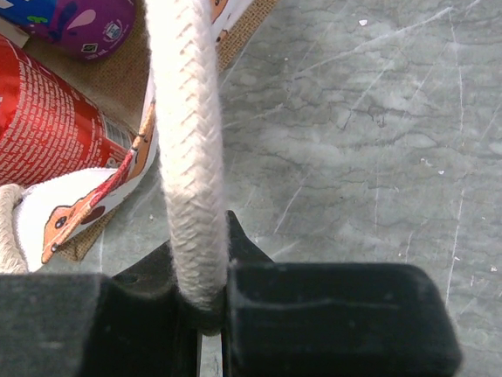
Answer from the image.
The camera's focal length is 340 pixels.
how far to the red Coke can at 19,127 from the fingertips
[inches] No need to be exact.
~3 in

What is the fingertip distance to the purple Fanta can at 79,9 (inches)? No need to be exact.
~5 in

